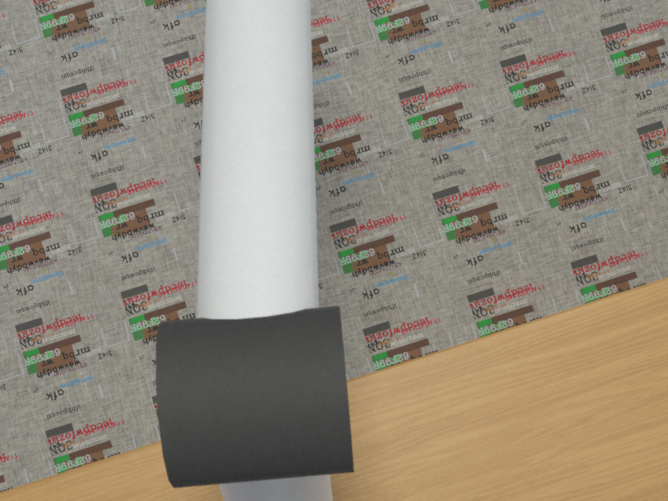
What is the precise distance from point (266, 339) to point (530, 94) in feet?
5.002

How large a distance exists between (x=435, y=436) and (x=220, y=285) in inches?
20.41

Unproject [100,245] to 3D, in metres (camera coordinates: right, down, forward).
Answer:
(-0.354, -0.007, 2.047)

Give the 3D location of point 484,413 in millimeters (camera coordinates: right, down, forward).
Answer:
(127, 137, 1134)

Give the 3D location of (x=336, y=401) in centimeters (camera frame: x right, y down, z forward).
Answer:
(0.1, 6.8, 60.8)

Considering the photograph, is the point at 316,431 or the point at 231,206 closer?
the point at 316,431

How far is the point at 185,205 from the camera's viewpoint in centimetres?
205.6

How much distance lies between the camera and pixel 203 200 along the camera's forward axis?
27.33 inches

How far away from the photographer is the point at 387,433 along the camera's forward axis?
1132 mm

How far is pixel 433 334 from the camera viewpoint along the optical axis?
2.023 metres

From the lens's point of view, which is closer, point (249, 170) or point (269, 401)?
point (269, 401)

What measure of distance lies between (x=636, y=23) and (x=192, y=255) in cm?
77.5

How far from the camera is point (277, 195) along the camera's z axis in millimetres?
678

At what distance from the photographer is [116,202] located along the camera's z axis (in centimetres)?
205.7

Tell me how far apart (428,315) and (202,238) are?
1367 millimetres

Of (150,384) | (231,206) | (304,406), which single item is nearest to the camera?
(304,406)

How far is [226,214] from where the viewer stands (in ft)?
2.210

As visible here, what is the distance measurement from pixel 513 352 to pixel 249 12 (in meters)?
0.495

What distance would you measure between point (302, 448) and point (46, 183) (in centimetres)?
152.1

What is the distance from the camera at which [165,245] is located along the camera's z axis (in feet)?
6.714

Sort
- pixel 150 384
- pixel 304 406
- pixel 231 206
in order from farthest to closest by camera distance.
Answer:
1. pixel 150 384
2. pixel 231 206
3. pixel 304 406

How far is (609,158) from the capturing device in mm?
2064
